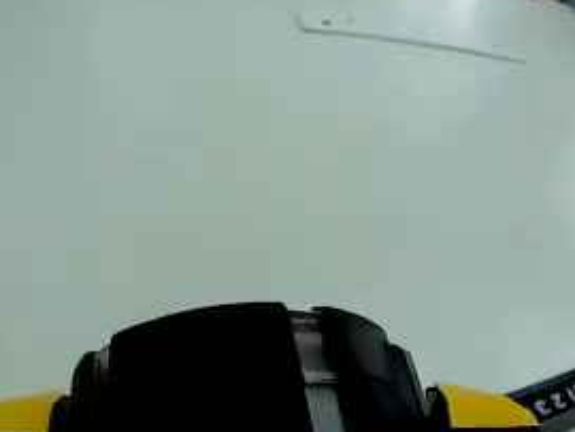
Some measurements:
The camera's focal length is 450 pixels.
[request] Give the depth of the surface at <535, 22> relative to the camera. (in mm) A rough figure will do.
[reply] 741 mm
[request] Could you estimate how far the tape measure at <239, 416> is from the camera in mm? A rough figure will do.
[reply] 71 mm
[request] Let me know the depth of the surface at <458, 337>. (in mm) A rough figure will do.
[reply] 194 mm
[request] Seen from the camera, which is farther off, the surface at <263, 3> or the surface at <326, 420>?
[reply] The surface at <263, 3>
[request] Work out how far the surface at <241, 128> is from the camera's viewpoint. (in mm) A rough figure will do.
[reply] 287 mm
